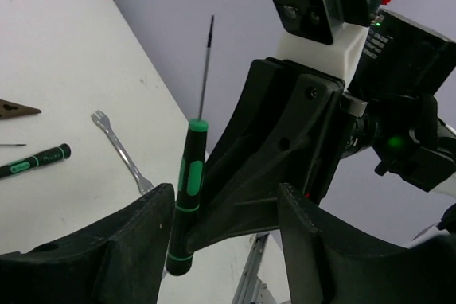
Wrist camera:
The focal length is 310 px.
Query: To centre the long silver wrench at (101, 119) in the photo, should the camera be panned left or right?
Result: left
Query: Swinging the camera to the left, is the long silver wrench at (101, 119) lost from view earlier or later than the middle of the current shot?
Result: later
